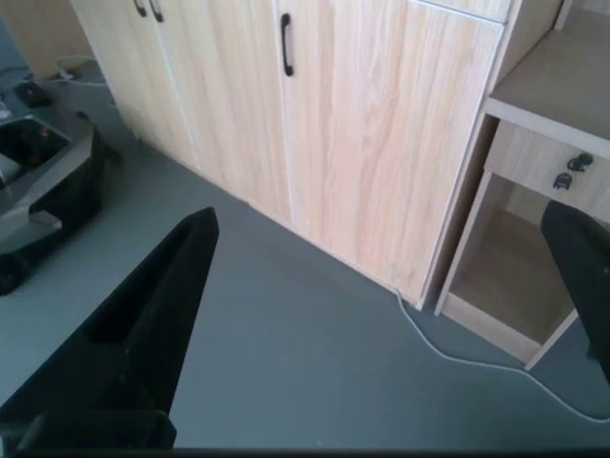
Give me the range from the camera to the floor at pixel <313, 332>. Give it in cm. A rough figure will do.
Around 102 centimeters.
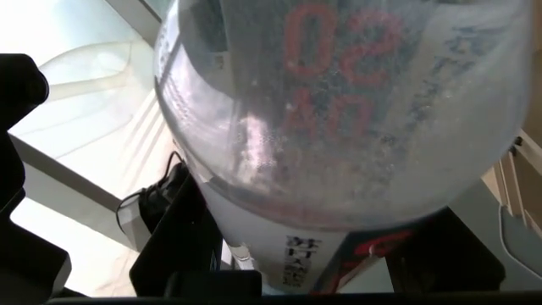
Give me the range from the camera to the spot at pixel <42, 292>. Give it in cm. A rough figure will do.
Around 19 centimeters.
